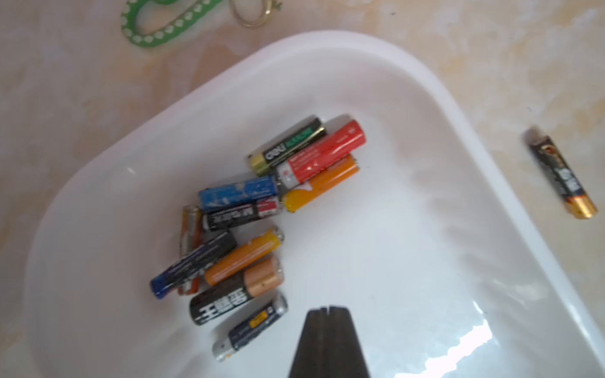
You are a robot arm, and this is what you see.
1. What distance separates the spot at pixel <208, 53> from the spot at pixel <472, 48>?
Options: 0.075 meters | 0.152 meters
0.152 meters
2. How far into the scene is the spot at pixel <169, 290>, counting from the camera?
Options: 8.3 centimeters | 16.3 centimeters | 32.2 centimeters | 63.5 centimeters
16.3 centimeters
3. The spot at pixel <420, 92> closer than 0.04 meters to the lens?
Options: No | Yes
No
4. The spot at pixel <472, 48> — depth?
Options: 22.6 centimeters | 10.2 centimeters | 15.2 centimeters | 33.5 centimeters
15.2 centimeters
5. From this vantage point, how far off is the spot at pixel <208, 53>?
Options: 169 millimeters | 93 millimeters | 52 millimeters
169 millimeters
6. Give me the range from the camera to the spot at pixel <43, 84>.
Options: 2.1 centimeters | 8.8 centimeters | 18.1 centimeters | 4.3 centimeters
18.1 centimeters
